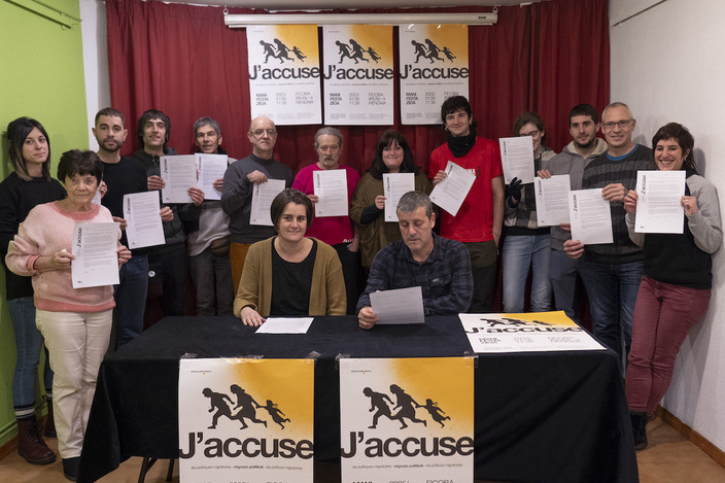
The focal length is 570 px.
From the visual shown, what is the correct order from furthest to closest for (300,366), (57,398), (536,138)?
1. (536,138)
2. (57,398)
3. (300,366)

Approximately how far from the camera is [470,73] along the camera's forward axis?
4.46 m

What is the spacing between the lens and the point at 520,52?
441 centimetres

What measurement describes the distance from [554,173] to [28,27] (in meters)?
3.51

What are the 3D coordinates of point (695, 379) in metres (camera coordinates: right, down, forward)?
(1.93, 0.80, 3.32)

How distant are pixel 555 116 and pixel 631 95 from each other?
21.9 inches

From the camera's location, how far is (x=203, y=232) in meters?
4.03

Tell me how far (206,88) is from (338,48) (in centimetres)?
106

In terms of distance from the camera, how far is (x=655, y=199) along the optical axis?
9.78 ft

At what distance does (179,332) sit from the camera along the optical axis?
2580mm

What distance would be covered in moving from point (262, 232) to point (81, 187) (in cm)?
133

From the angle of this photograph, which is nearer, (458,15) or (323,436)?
(323,436)

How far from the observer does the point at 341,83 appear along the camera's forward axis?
4.38 metres

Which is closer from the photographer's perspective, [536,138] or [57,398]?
[57,398]

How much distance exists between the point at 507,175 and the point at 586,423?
204 cm

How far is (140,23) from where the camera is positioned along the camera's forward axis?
168 inches

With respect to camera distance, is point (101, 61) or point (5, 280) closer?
point (5, 280)

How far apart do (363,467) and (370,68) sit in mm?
3108

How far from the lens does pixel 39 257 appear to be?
9.11ft

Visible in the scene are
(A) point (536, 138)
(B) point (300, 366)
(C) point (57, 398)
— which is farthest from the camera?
(A) point (536, 138)

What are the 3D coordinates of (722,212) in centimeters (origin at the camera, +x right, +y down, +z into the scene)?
(191, -15, 305)

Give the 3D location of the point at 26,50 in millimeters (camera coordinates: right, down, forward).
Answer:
(-2086, -1182, 3523)

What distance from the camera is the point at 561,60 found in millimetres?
4388
